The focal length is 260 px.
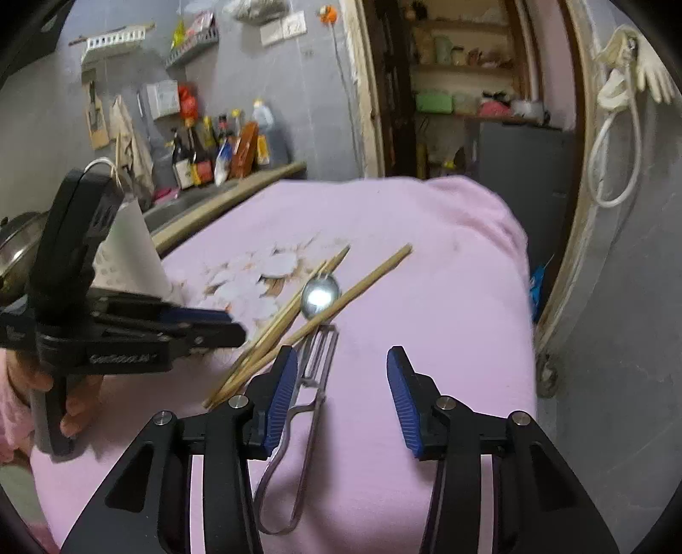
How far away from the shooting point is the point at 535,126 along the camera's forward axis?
2.267 ft

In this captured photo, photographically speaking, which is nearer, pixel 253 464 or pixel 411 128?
pixel 253 464

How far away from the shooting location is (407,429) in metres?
0.080

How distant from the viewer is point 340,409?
14.3cm

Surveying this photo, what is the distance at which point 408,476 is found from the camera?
0.103 m

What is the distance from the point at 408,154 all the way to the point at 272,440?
1.566m

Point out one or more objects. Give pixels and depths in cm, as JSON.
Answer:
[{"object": "peeler", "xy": [315, 366], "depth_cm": 17.4}, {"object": "chopsticks", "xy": [293, 310], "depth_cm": 22.4}, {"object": "doorway", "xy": [460, 85], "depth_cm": 130.8}]

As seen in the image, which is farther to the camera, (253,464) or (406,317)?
(406,317)

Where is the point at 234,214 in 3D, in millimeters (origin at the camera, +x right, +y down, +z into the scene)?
(-197, -133, 459)

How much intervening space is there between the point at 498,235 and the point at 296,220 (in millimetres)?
276

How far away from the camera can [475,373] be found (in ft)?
0.468

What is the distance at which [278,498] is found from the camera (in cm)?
10.1

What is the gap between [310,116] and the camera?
0.707 meters

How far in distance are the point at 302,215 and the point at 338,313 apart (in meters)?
0.222

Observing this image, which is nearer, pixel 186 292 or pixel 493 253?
pixel 493 253

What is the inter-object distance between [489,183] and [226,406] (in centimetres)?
114.8

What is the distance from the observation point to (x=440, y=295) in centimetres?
20.6

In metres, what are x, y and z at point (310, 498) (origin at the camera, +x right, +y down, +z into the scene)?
(-0.014, 0.110, 0.100)
